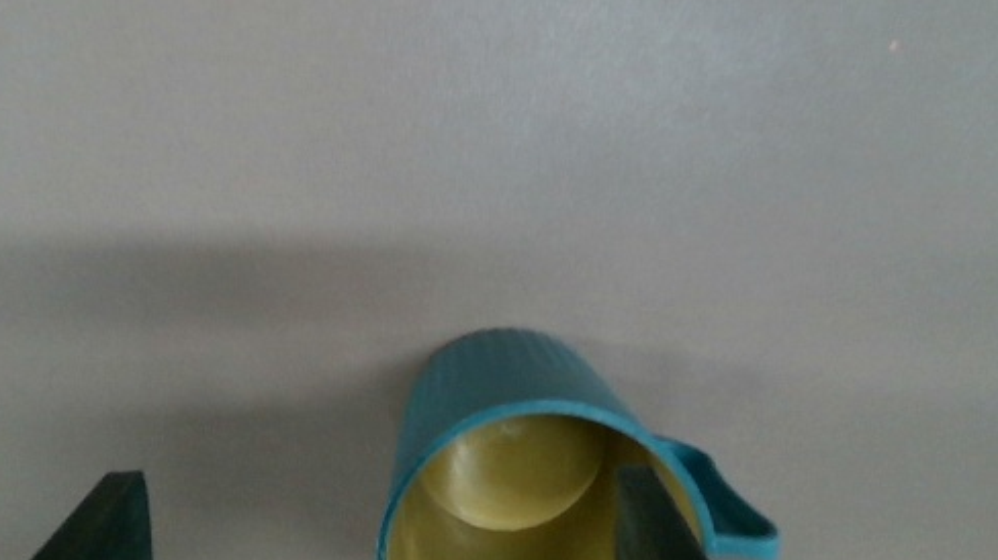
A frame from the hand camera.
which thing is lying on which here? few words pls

blue cup on the grey surface

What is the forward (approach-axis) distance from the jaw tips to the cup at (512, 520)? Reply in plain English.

Looking down the gripper's axis, the fingertips are behind the cup at (512, 520) by 0.105 metres.

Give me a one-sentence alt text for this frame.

A blue cup with a yellow inside lies on its side on a plain grey surface, between two dark gripper fingers.

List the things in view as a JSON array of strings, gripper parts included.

["blue cup with yellow inside", "grey surface", "left gripper finger", "right gripper finger", "small pinkish speck"]

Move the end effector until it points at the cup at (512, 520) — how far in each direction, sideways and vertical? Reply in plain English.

In the wrist camera view, aligning the jaws with the cup at (512, 520) takes a move of 0.039 metres right and 0.067 metres down.

